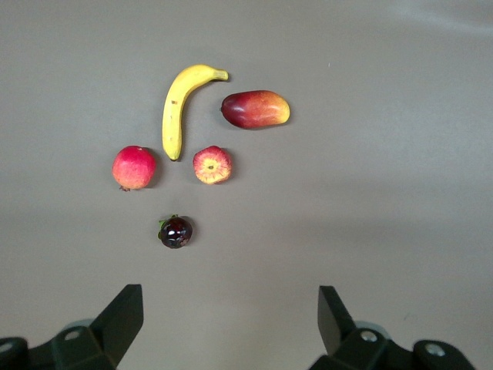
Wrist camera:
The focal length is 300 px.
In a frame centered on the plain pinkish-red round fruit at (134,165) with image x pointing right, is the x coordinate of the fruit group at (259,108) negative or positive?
Positive.

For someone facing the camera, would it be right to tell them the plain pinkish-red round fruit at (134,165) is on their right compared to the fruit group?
Yes.

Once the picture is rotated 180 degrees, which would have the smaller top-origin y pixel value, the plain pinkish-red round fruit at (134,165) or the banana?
The plain pinkish-red round fruit.

